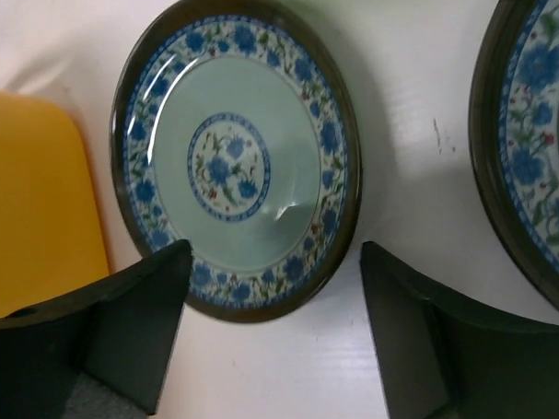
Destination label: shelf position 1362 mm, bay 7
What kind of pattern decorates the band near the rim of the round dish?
Blue flowers with small leaves
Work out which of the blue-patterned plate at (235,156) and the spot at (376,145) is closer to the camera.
spot at (376,145)
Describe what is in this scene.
A round, decorated dish with a dark rim sits on a pale surface, and part of a similar one shows at the right edge. An orange-yellow object is at the left, and two dark gripper fingers reach in from the bottom.
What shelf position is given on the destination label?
The shelf position is 1362 mm.
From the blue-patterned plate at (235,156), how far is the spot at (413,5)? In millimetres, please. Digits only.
99
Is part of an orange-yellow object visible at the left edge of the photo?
Yes, part of an orange-yellow object shows at the left edge.
